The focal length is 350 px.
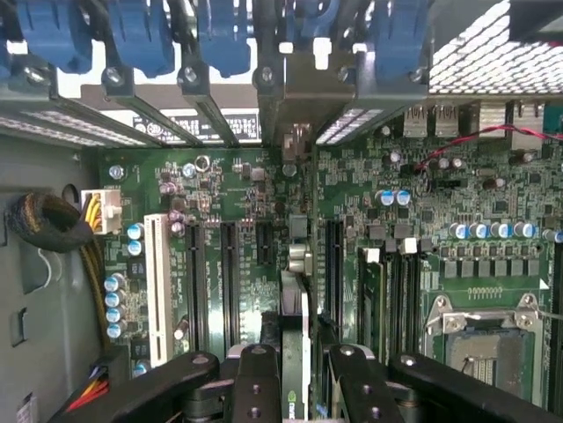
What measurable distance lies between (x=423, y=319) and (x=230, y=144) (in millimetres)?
157

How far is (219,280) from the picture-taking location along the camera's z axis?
0.673ft

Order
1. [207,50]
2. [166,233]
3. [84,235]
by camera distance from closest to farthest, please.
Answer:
1. [207,50]
2. [84,235]
3. [166,233]

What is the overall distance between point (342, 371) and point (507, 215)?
175mm

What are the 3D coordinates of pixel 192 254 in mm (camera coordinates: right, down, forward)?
(-52, 23, 202)

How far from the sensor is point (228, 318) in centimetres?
20.7

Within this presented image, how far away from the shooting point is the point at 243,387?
0.269 ft

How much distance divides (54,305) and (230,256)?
0.09 meters

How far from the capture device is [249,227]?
0.20 metres

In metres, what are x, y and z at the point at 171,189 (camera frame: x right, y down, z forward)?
(-0.062, -0.015, 0.199)

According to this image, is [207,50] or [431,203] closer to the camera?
[207,50]

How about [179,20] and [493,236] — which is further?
[493,236]

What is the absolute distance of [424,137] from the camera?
0.20 metres

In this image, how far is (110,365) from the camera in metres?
0.19

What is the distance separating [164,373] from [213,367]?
0.042ft

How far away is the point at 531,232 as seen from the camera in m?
0.20

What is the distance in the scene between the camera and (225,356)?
0.21 m

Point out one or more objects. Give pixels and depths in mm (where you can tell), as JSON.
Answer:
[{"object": "gpu", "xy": [295, 308]}, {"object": "motherboard", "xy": [238, 220], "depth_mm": 204}]
